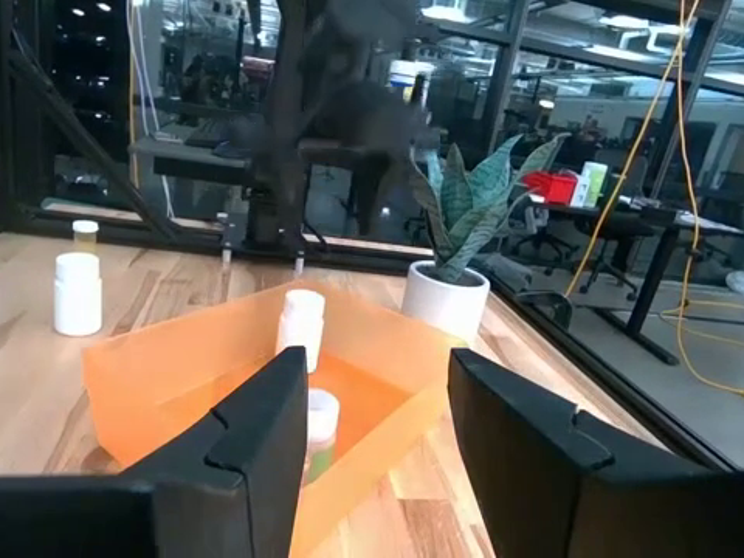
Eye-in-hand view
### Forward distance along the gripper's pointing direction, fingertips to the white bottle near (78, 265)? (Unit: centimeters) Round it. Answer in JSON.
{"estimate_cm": 33}

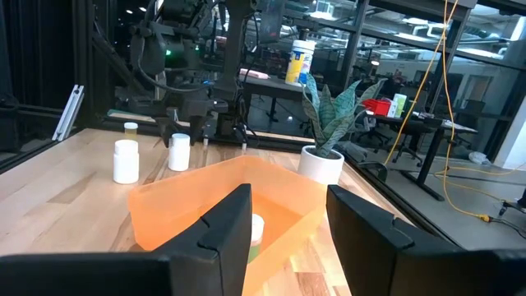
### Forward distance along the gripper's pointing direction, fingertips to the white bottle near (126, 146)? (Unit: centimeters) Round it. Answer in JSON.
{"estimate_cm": 32}

